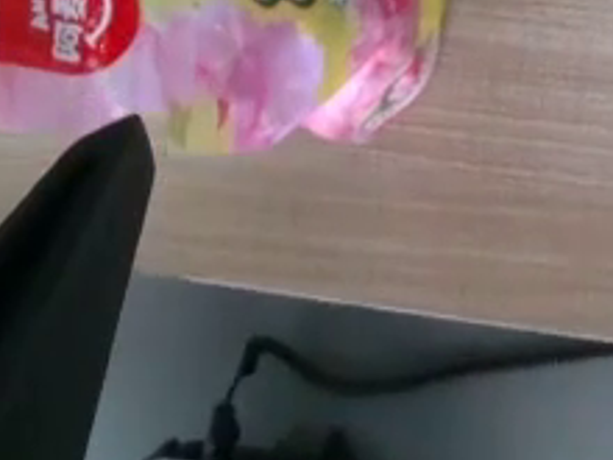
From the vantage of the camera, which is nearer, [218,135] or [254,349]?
[218,135]

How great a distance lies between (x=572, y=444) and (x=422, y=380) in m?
0.195

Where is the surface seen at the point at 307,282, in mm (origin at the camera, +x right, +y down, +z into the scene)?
(2, 22, 398)

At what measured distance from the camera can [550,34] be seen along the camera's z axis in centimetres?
35.6

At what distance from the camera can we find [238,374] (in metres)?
1.206

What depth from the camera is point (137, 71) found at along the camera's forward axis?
0.245 metres

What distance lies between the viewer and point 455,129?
37.2cm

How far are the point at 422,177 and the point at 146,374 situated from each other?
943 mm

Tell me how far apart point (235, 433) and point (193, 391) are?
80 mm

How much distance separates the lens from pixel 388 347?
113.6 centimetres

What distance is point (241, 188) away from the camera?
404 millimetres

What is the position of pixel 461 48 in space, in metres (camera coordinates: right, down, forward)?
(0.064, -0.074, 0.369)

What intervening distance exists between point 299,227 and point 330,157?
33mm

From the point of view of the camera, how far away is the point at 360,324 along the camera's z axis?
1145 millimetres

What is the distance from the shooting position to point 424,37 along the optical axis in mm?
350

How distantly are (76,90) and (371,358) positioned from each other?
937mm

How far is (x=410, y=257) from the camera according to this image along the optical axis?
38.1 centimetres

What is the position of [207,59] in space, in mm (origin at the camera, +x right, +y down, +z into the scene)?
(-27, -47, 258)

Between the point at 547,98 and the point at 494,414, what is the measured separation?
2.625 ft

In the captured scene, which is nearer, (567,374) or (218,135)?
(218,135)
